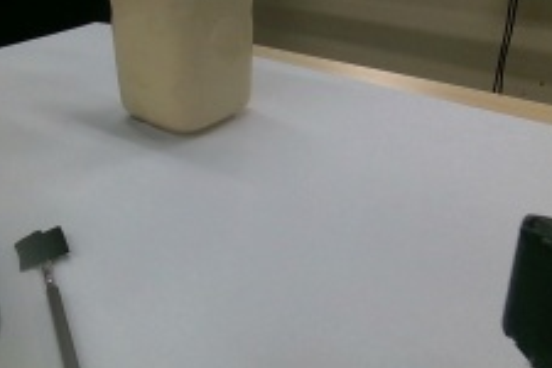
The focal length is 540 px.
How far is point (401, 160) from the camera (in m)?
0.337
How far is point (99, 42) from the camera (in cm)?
61.9
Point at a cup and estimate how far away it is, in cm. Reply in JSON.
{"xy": [182, 8], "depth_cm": 33.1}
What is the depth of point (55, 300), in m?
0.233
